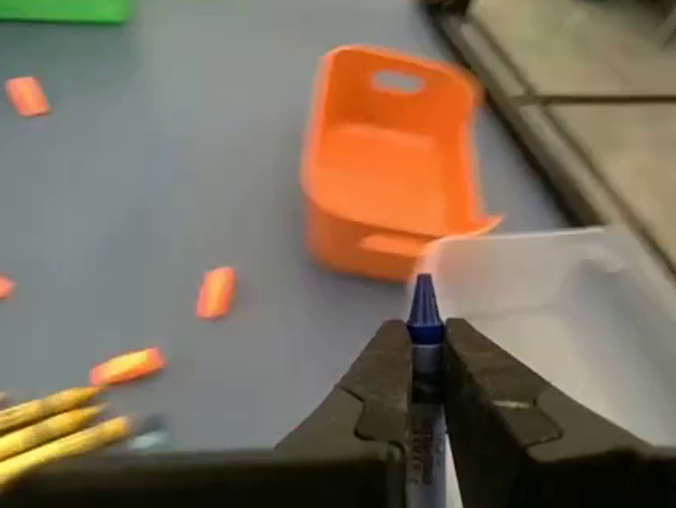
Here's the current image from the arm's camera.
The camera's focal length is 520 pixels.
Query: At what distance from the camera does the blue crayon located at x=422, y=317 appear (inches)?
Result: 4.0 in.
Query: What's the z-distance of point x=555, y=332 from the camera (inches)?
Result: 11.6 in.
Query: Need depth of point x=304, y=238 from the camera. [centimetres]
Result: 31.0 cm.
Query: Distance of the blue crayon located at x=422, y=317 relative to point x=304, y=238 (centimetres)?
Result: 21.2 cm.
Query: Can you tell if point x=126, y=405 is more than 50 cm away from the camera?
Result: Nope.
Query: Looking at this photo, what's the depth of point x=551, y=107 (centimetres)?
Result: 210.3 cm.
